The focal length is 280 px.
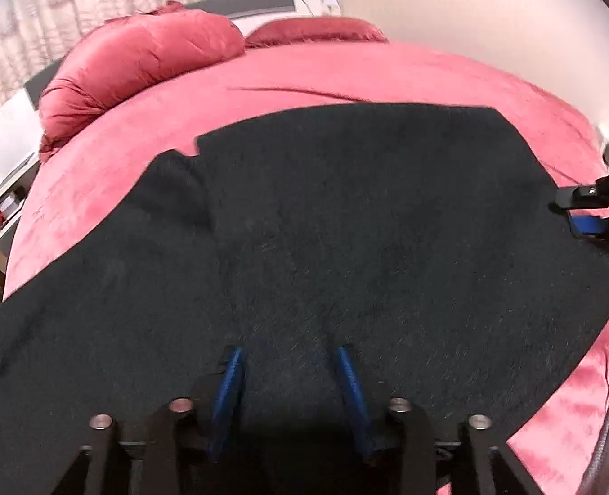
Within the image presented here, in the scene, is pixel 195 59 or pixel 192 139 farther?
pixel 195 59

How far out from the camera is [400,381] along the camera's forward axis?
103 millimetres

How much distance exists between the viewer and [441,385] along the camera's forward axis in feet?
0.326

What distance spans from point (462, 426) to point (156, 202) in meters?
0.222

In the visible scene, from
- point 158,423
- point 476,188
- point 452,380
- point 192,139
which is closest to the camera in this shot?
point 158,423

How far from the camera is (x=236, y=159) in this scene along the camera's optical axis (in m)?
0.195

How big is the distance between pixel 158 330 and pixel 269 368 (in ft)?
0.216

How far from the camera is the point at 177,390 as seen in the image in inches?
4.18

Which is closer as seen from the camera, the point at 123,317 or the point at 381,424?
the point at 381,424

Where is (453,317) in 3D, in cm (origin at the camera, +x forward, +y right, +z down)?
(11.8, 7.4, 3.2)

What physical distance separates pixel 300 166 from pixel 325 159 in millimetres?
18

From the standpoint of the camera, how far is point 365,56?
64.3 centimetres

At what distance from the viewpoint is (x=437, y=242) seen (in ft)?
0.476

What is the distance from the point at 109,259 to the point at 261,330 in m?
0.126

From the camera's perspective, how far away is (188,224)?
6.72 inches

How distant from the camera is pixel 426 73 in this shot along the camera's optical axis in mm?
503

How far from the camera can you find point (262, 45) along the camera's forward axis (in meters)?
1.123

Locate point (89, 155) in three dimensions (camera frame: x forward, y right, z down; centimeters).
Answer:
(39.0, -40.8, -19.4)

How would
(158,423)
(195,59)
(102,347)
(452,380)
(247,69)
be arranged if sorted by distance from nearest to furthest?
(158,423)
(452,380)
(102,347)
(247,69)
(195,59)

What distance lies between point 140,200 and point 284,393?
0.595ft

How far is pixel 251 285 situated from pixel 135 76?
3.326 ft

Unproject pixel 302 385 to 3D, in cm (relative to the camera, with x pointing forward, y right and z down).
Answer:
(10.3, 0.0, 5.6)

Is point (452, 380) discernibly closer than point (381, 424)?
No
